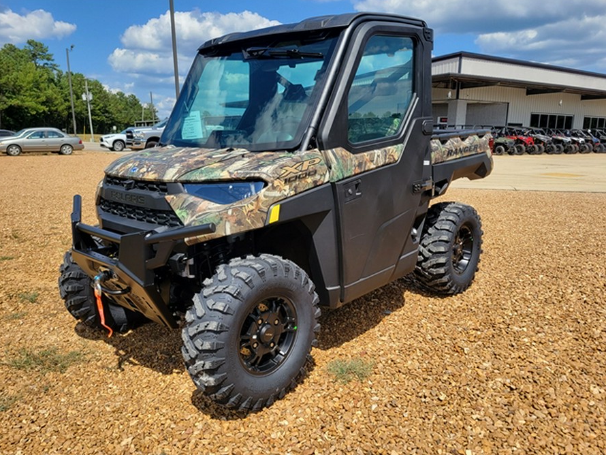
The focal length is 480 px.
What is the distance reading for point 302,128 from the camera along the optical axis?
10.5 feet

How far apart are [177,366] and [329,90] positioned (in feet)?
7.63

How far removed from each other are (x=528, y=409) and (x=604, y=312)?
2.05 m

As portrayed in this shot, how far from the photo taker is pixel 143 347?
13.1ft

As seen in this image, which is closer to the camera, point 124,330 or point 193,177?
point 193,177

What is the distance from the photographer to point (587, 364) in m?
3.65

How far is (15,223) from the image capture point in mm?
8578

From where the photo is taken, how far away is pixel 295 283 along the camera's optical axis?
313 centimetres

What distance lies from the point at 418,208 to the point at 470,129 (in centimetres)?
183

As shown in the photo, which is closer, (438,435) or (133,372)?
(438,435)

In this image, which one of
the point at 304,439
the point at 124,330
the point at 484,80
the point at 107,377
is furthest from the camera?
the point at 484,80

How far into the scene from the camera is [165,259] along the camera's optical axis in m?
2.83

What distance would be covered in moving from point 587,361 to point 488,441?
55.8 inches

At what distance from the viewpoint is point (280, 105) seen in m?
3.39

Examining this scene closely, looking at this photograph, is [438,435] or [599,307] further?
[599,307]

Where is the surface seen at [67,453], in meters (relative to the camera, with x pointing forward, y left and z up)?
(2.78, 1.36, -1.30)

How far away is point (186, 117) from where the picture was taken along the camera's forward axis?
3932 millimetres

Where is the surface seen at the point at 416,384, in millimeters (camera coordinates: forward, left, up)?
(3385, -792, -1097)

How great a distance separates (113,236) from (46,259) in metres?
4.16

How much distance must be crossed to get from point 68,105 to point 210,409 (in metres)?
74.2

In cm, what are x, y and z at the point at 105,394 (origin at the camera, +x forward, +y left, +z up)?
(334, 137, -116)

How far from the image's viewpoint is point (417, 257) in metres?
4.42

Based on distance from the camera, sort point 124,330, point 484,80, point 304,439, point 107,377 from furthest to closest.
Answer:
point 484,80, point 124,330, point 107,377, point 304,439
